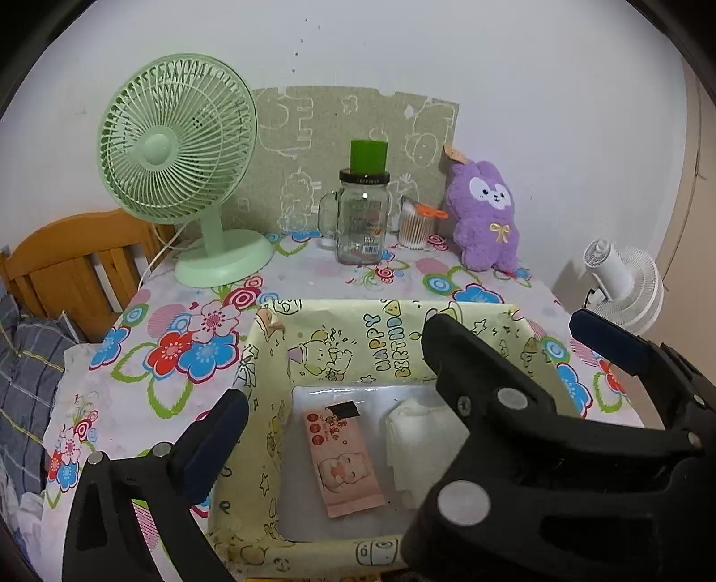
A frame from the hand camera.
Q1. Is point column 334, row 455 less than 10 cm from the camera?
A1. No

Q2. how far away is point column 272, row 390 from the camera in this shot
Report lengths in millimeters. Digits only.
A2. 171

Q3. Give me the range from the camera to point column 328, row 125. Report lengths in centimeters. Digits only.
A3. 40.0

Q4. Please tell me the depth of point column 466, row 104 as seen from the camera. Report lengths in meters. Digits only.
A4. 0.384

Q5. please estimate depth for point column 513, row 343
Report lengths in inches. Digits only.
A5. 7.5

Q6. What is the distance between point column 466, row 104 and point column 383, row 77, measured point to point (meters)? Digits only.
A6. 0.166

